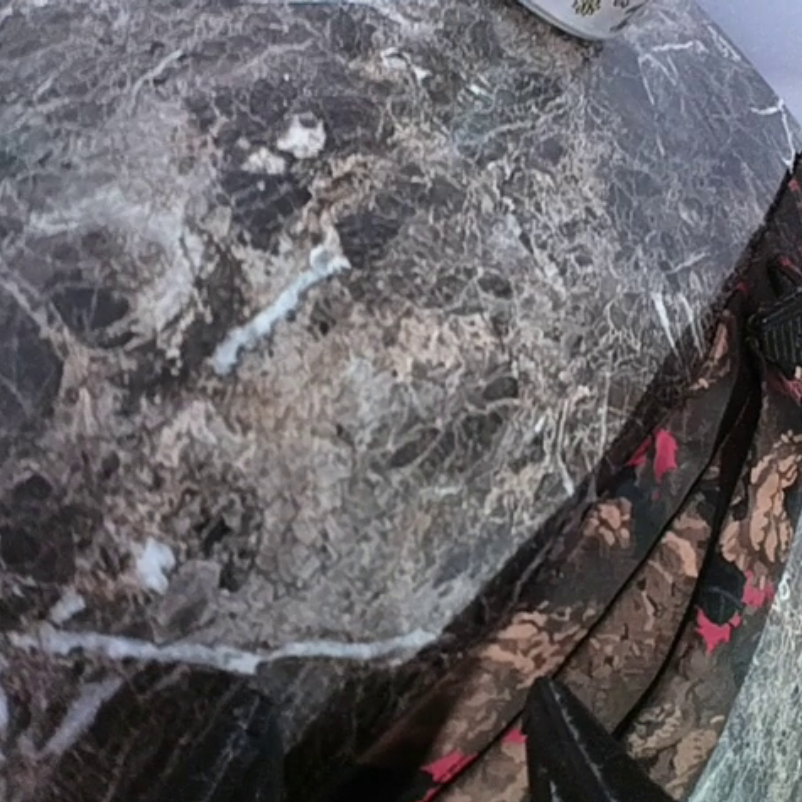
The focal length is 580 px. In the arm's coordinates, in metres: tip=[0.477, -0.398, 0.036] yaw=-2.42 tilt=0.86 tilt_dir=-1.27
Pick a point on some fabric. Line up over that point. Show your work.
Fabric: at (639, 608)
Going straight down, the gripper lands at: (371, 702)
Error right in the picture ≈ 0.073 m
Error up in the picture ≈ 0.015 m
Picture right, in the arm's axes = (cos(yaw), sin(yaw)) = (cos(-2.42), sin(-2.42)) = (-0.751, -0.661)
Picture up, in the arm's axes = (-sin(yaw), cos(yaw)) = (0.661, -0.751)
Move = error right × picture right + error up × picture up = 0.073 × (-0.751, -0.661) + 0.015 × (0.661, -0.751) = (-0.045, -0.060) m
Target = tip + move = (0.477, -0.398) + (-0.045, -0.060) = (0.432, -0.458) m
Distance to move = √((-0.045)² + (-0.060)²) = 0.075 m
Lined up already (within 0.02 m)? 0.075 ≥ 0.02, so no
